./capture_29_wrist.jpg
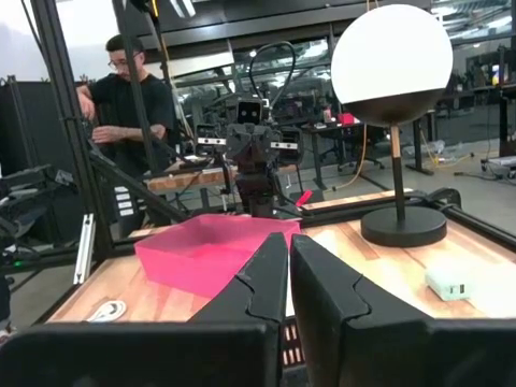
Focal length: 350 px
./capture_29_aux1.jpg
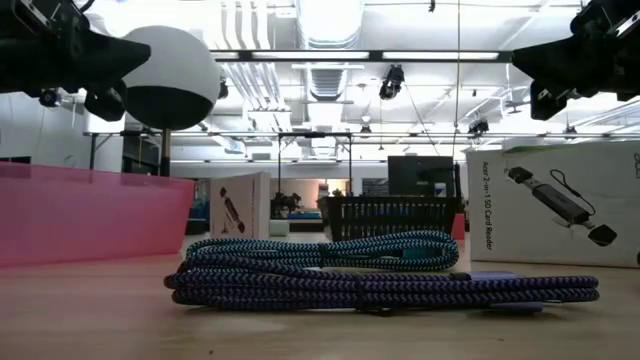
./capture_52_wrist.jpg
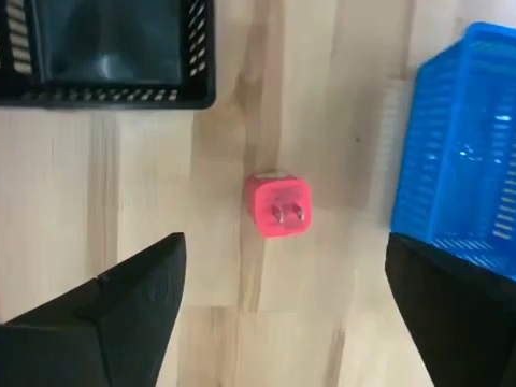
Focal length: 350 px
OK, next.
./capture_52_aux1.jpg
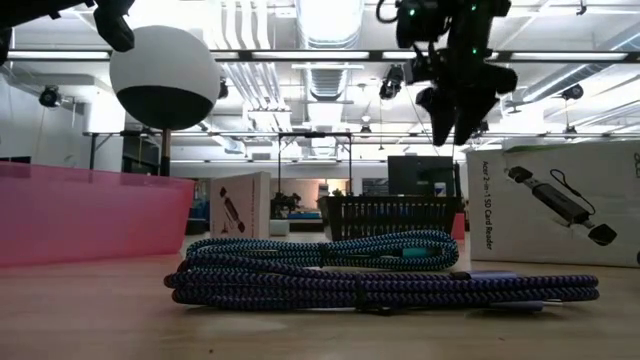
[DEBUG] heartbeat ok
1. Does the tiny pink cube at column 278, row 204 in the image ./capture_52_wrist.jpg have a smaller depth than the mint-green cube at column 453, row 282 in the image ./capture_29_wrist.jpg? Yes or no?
yes
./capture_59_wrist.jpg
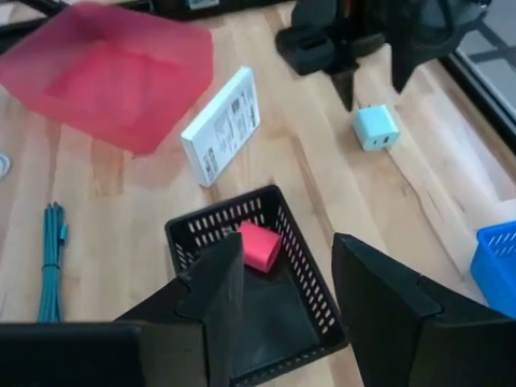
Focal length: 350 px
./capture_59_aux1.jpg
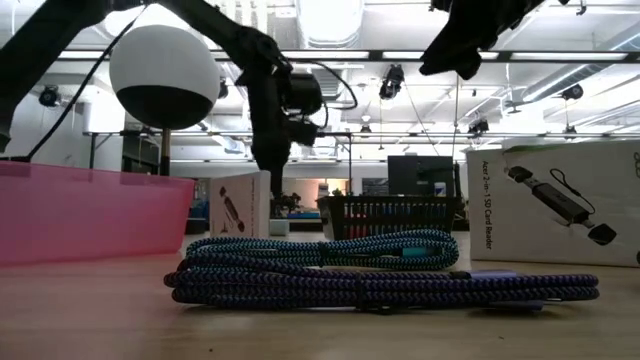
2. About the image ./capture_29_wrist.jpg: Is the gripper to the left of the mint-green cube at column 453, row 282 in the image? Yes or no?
yes
